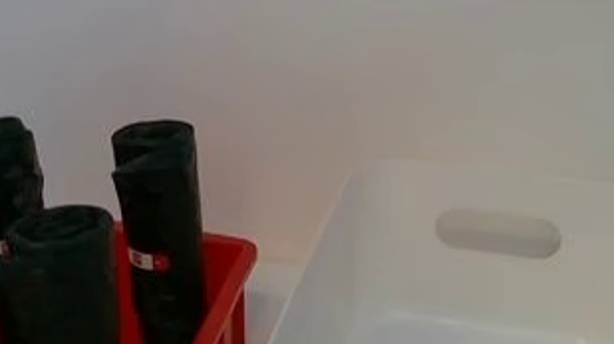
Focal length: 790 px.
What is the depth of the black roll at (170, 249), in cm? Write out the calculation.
Real size ≈ 4.1 cm
Endpoints: (129, 252), (200, 247)
Size in the image = √((200 − 129)² + (252 − 247)²) = 71 px
Depth = focal length × real size ÷ size in the image = 790 × 4.1 ÷ 71 = 45.6 cm
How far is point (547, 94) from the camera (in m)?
0.51
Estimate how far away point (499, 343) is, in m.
0.51
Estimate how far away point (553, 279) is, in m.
0.50
